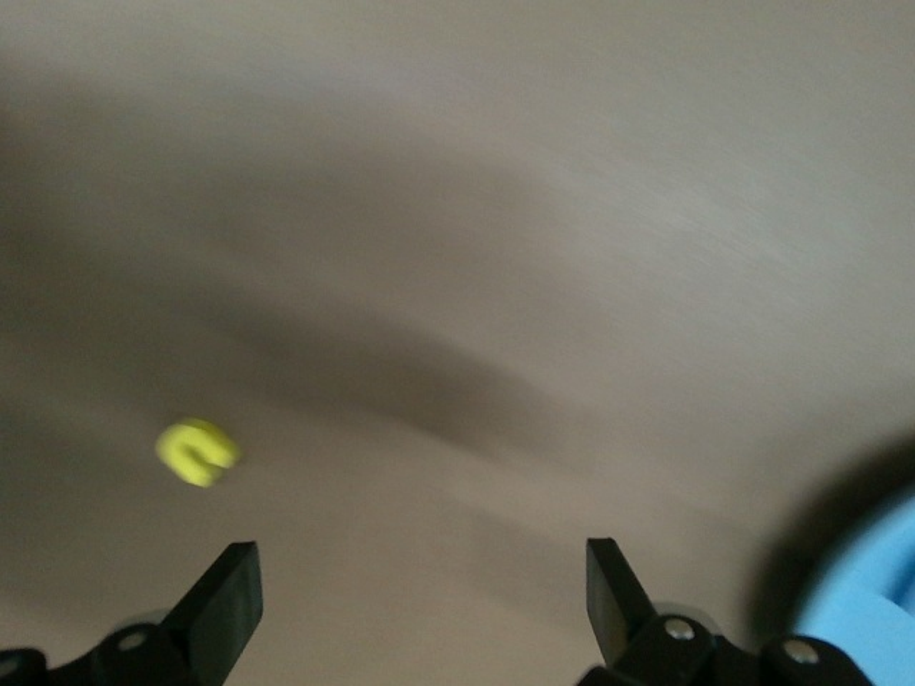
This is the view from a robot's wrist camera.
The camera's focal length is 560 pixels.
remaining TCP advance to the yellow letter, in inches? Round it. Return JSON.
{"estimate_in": 3}
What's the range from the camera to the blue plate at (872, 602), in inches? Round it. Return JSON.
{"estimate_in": 9}
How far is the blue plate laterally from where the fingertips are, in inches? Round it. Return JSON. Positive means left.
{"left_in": -7}
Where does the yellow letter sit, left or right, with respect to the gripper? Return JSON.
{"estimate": "left"}
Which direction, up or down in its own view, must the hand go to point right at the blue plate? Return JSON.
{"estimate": "down"}
